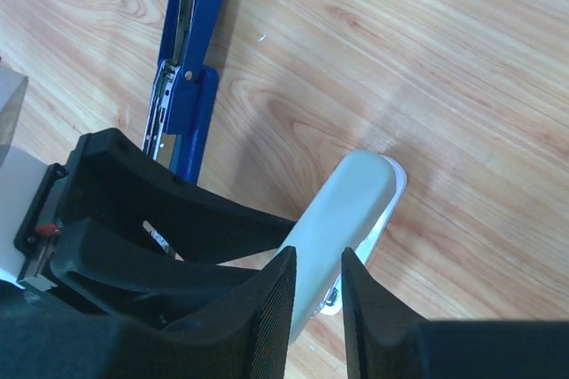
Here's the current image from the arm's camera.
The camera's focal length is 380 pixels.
Should the jaws be shifted right to match up with the blue stapler? No.
With 31 centimeters more along my pointing direction, would I still be short of the blue stapler? No.
